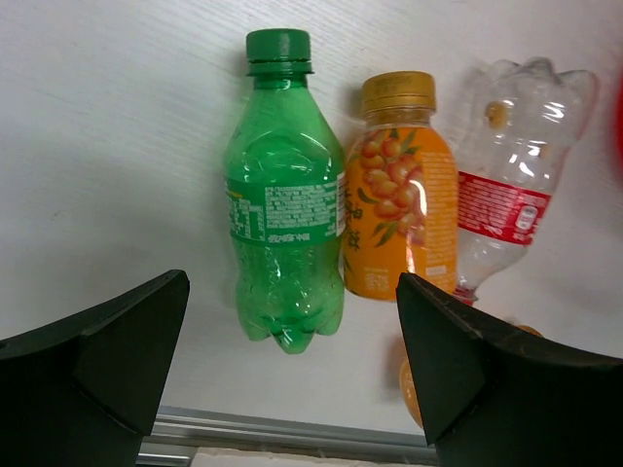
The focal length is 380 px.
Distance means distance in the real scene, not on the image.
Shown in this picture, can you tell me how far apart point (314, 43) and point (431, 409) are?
18.4 centimetres

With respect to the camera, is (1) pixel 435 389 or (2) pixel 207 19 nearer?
(1) pixel 435 389

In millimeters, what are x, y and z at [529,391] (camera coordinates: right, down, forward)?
(37, 25, 62)

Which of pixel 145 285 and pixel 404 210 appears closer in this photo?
pixel 145 285

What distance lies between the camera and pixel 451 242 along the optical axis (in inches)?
7.56

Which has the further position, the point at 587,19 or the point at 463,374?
the point at 587,19

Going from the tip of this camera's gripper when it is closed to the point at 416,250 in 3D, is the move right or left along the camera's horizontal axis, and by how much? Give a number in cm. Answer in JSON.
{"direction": "right", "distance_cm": 5.9}

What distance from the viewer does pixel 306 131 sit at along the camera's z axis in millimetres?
173

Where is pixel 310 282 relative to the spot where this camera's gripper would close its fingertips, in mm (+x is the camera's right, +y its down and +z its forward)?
(8, 6, 42)

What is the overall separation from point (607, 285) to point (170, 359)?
1.249 feet

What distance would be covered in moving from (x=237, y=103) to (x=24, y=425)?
17.5 cm

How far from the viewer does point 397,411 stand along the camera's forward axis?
0.323 meters

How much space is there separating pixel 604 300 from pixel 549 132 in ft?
0.774

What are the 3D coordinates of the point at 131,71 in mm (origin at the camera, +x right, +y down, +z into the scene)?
(-85, -82, 188)

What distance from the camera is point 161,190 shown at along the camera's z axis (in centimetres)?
21.1

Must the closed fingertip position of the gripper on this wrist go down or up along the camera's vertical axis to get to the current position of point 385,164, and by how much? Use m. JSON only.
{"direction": "up", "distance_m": 0.052}

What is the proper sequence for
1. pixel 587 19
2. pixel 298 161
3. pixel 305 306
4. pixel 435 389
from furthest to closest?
1. pixel 587 19
2. pixel 305 306
3. pixel 298 161
4. pixel 435 389

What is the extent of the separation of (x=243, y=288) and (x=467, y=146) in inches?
5.98

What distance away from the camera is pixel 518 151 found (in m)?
0.202

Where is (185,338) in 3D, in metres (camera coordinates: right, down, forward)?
(-0.077, 0.065, 0.246)

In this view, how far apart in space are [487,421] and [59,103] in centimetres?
21.6

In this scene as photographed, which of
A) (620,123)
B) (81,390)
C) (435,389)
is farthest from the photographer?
(620,123)

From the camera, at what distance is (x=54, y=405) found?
0.240 feet

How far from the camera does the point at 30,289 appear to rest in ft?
0.691

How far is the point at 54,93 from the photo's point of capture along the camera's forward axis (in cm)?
18.3

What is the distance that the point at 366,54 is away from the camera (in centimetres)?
21.4

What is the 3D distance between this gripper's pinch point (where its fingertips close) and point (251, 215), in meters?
0.041
